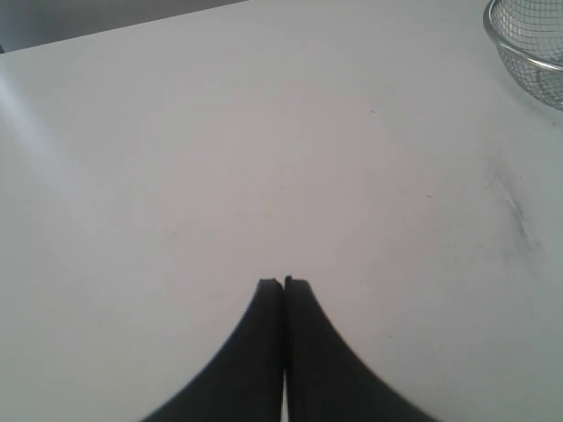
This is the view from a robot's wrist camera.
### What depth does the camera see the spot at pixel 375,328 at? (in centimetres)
about 24 centimetres

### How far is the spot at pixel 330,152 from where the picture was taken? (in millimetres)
about 362 millimetres

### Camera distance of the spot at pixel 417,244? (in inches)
about 11 inches

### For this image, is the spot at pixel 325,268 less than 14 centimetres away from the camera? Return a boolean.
false

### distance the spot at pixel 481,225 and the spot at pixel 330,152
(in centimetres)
about 13 centimetres

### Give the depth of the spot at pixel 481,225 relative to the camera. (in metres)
about 0.28 metres

